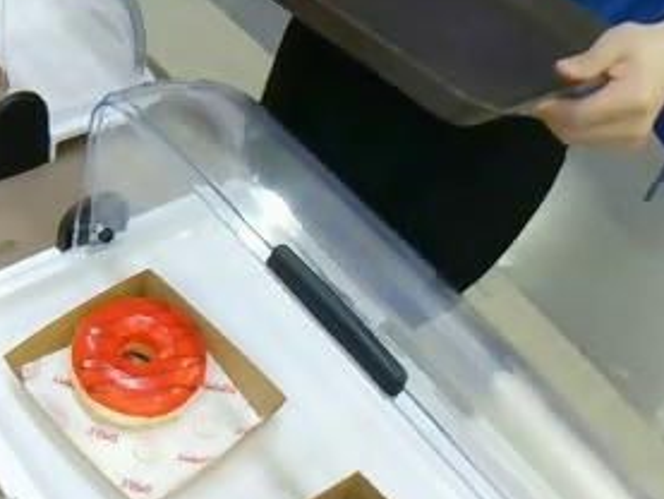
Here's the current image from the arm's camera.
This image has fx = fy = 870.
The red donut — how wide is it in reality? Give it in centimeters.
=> Roughly 8.7cm.
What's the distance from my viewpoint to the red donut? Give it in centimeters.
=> That's 56.9cm.
